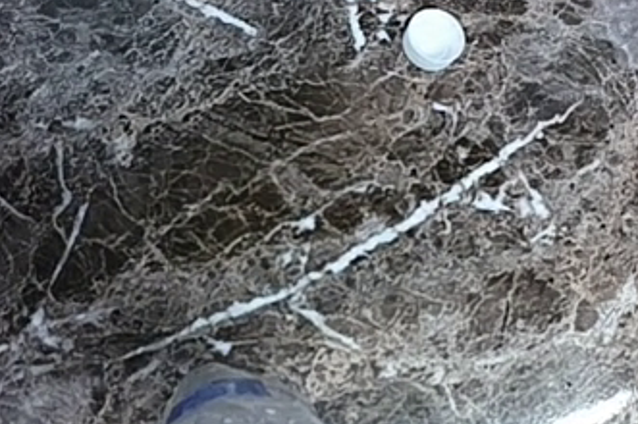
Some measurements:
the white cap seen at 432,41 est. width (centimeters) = 3
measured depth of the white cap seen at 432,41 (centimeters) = 33
